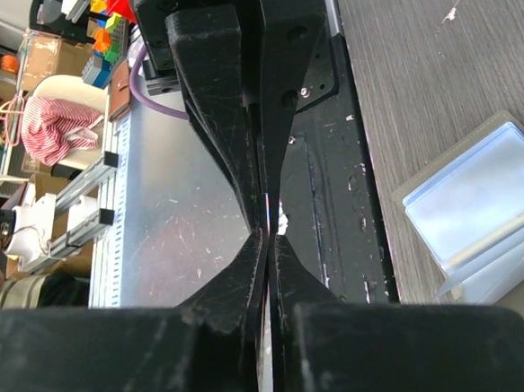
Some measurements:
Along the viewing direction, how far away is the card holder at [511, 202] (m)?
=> 0.249 m.
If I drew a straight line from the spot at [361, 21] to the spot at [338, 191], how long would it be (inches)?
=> 7.0 in.
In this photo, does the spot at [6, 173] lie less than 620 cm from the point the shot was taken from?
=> Yep.
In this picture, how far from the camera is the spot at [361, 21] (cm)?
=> 38.9 cm.
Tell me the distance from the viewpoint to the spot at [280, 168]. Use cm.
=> 18.0 cm.
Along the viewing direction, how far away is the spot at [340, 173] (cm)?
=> 36.9 cm.
